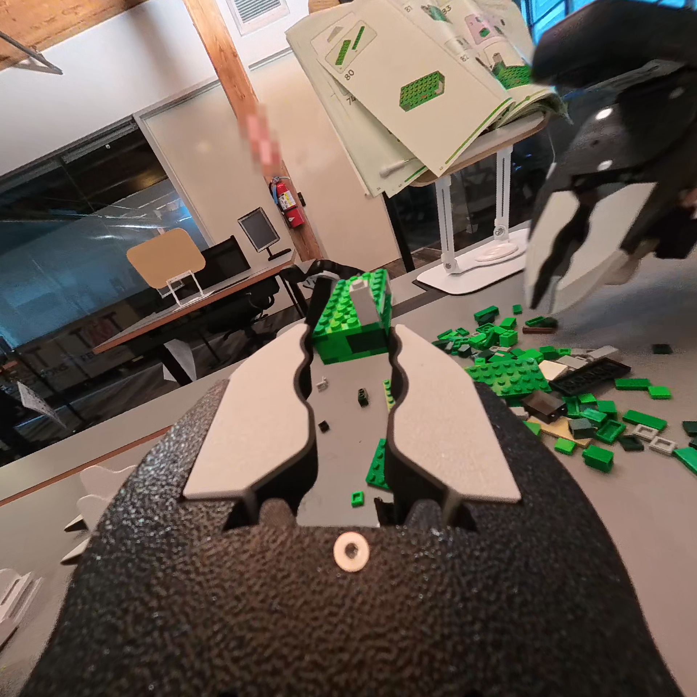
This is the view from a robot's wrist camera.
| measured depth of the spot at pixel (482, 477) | 7 cm |
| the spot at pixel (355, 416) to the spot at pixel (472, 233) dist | 354 cm |
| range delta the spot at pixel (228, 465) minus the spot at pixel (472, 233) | -318 cm |
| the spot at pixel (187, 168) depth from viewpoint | 320 cm |
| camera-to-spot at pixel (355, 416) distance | 27 cm |
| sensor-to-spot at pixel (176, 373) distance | 209 cm |
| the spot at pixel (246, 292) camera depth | 166 cm |
